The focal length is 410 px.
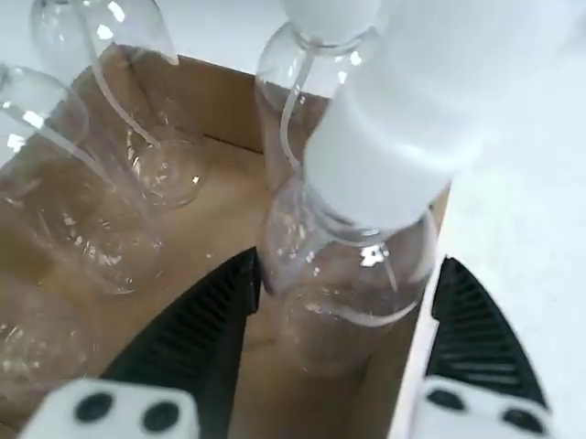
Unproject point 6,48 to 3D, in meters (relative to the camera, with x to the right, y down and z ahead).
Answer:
(-0.196, -0.114, 0.273)

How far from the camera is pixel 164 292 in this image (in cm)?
18.4

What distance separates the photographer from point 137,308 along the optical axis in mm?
180

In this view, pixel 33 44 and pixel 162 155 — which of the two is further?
pixel 33 44

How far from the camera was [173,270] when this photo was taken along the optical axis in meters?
0.189

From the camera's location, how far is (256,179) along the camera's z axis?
0.216 meters

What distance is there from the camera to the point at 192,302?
10.4 cm

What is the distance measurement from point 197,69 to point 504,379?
168 mm

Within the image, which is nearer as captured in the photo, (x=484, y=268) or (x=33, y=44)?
(x=484, y=268)

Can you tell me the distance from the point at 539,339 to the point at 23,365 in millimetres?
213

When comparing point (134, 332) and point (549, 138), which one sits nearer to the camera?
point (134, 332)

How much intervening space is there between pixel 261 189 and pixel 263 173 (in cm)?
1.1

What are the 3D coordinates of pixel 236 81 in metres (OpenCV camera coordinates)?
(-0.029, -0.062, 0.185)

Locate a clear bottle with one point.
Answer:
(343, 294)

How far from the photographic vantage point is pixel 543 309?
18.4 cm

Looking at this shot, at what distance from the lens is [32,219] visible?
17.4cm

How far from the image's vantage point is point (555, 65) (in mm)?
266

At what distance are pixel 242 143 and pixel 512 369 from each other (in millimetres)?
171
